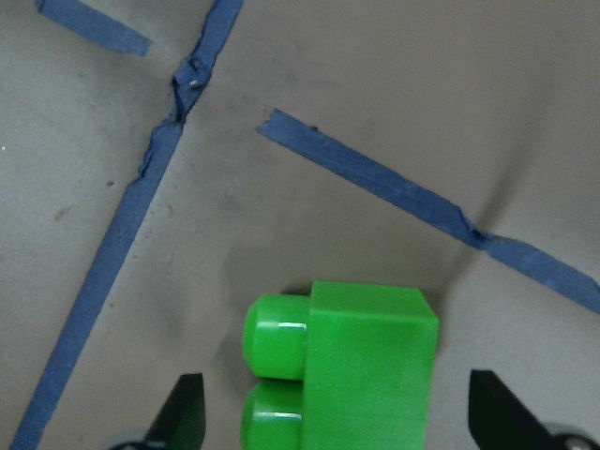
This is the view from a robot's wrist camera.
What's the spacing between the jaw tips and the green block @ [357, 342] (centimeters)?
Distance is 4.4 cm.
